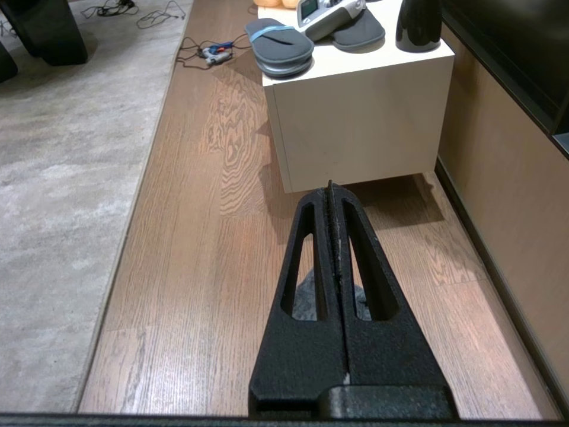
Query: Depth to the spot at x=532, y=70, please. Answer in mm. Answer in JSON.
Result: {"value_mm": 603}
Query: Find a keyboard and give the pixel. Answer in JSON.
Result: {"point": null}
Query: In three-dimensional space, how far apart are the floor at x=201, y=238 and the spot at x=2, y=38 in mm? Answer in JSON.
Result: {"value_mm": 2138}
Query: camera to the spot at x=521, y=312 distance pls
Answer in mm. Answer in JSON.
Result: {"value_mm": 718}
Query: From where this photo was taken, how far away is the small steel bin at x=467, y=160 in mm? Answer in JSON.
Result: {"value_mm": null}
